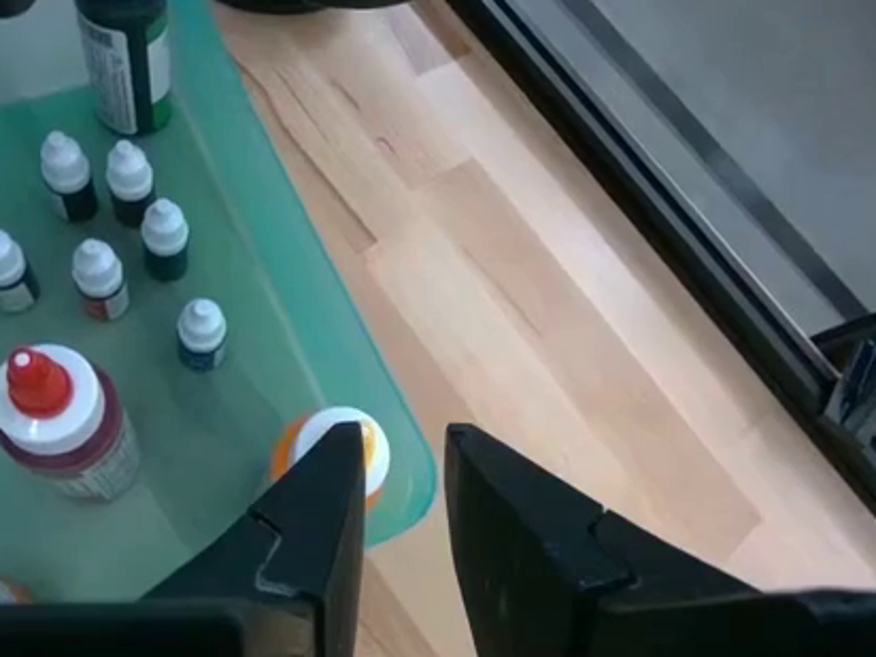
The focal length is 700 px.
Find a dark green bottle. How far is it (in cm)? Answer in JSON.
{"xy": [115, 62], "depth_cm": 27.2}
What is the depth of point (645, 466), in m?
0.316
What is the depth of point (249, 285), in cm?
30.6
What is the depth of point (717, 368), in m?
0.343
